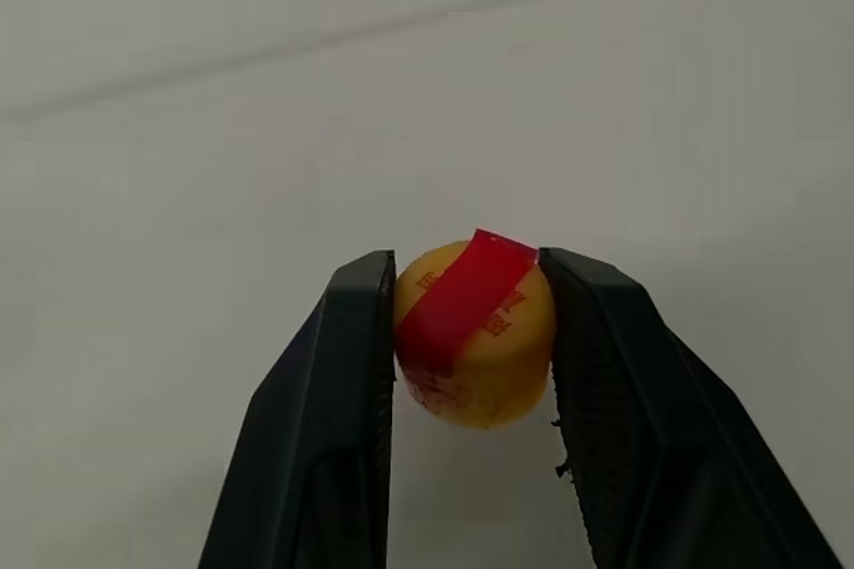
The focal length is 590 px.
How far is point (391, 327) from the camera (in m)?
0.082
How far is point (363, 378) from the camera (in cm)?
6.5
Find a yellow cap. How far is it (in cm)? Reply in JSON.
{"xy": [474, 335], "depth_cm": 8.1}
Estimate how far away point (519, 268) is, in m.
0.086
